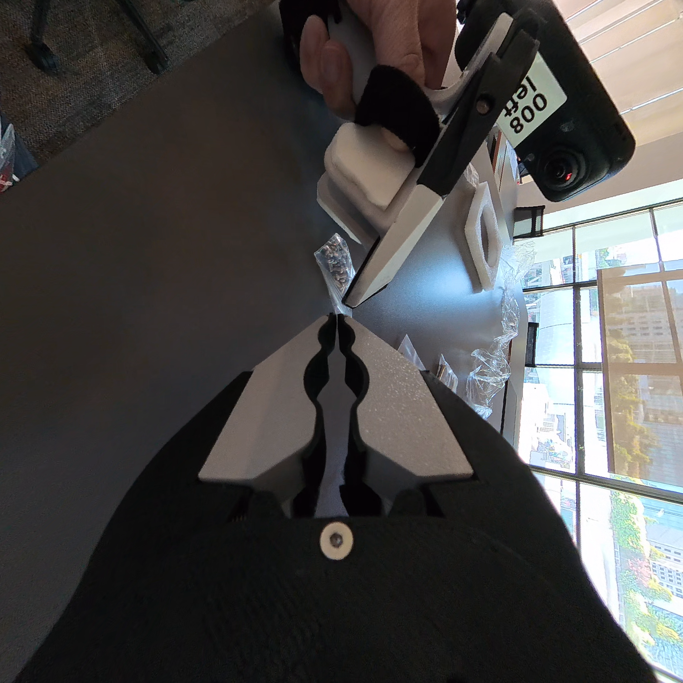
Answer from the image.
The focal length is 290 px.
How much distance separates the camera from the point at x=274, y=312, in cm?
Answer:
14.8 centimeters
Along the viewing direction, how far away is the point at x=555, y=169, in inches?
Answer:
6.8 inches
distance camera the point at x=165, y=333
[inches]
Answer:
4.3 inches
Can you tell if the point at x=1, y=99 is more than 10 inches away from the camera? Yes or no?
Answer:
yes
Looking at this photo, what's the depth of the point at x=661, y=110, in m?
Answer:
4.204 meters
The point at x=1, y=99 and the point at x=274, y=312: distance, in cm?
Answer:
129.9 centimeters
